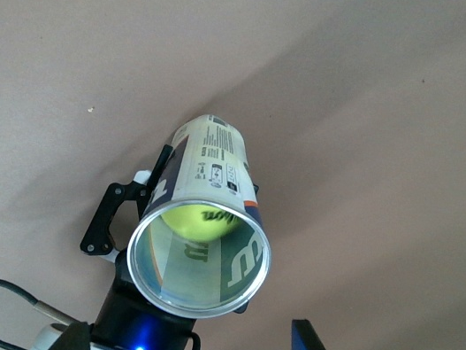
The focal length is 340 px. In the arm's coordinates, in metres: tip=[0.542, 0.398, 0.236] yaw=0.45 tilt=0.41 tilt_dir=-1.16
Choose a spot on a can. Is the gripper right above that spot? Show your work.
Can: at (193, 277)
Where the gripper would land: (199, 224)
Error right in the picture ≈ -0.003 m
Error up in the picture ≈ -0.023 m
Picture right, in the arm's axes = (cos(yaw), sin(yaw)) = (cos(0.45), sin(0.45)) = (0.900, 0.435)
Picture up, in the arm's axes = (-sin(yaw), cos(yaw)) = (-0.435, 0.900)
Move = error right * picture right + error up * picture up = -0.003 * (0.900, 0.435) + (-0.023) * (-0.435, 0.900) = (0.007, -0.022) m
New position = tip + move = (0.542, 0.398) + (0.007, -0.022) = (0.549, 0.376) m
Distance to move = sqrt(0.007^2 + (-0.022)^2) = 0.023 m
Lined up (within 0.02 m)? 0.023 >= 0.02, so no
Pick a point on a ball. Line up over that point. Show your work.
Ball: at (207, 217)
Where the gripper would land: (199, 224)
Error right in the picture ≈ 0.006 m
Error up in the picture ≈ 0.005 m
Picture right, in the arm's axes = (cos(yaw), sin(yaw)) = (cos(0.45), sin(0.45)) = (0.900, 0.435)
Picture up, in the arm's axes = (-sin(yaw), cos(yaw)) = (-0.435, 0.900)
Move = error right * picture right + error up * picture up = 0.006 * (0.900, 0.435) + 0.005 * (-0.435, 0.900) = (0.003, 0.007) m
New position = tip + move = (0.542, 0.398) + (0.003, 0.007) = (0.545, 0.405) m
Distance to move = sqrt(0.003^2 + 0.007^2) = 0.008 m
Lined up before moving (within 0.02 m)? 0.008 < 0.02, so yes
